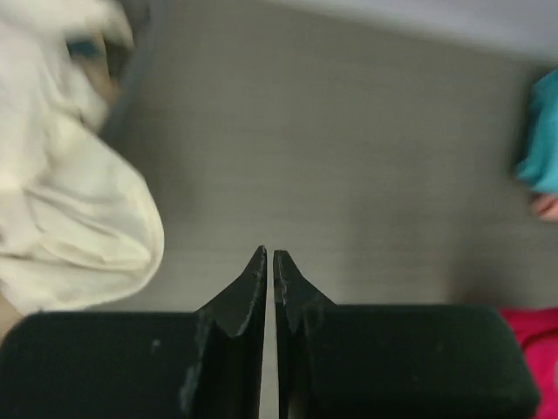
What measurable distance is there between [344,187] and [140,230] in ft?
0.929

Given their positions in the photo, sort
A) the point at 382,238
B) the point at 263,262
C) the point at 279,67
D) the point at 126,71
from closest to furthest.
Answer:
the point at 263,262 → the point at 126,71 → the point at 279,67 → the point at 382,238

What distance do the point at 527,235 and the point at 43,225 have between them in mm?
696

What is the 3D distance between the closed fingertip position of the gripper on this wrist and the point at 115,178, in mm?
236

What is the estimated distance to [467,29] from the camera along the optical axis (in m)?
0.508

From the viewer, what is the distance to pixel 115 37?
37.0 cm

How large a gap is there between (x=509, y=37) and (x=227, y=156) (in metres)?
0.467

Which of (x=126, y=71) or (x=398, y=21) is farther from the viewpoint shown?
(x=398, y=21)

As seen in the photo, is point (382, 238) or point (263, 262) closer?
point (263, 262)

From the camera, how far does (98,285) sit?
1.010 feet

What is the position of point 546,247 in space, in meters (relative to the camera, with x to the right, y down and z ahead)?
(0.469, 0.063, 0.595)

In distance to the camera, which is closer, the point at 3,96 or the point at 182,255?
the point at 3,96

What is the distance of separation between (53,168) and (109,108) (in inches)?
3.88

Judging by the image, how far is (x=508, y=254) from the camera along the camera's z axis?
1.875 ft

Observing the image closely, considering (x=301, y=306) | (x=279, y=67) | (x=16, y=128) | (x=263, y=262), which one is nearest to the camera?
(x=301, y=306)

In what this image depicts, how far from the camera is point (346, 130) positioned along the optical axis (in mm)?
495

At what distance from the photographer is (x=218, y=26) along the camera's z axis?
44.8 centimetres

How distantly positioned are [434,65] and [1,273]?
614 millimetres

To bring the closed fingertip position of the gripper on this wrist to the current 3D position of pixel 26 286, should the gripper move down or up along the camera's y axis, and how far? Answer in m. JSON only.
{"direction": "down", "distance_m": 0.045}

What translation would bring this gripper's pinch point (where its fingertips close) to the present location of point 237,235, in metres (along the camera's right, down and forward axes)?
(-0.052, 0.013, 0.296)

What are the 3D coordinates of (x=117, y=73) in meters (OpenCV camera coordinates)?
(-0.180, -0.152, 0.376)

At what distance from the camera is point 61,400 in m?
0.029

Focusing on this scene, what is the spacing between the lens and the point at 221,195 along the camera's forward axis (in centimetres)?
44.1

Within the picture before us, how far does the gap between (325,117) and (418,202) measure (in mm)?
195

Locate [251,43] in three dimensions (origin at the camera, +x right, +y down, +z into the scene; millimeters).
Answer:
(-38, -227, 460)

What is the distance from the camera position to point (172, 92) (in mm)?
429

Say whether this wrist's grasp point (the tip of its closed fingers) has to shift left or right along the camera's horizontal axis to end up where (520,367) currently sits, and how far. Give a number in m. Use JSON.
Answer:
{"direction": "right", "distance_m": 0.026}
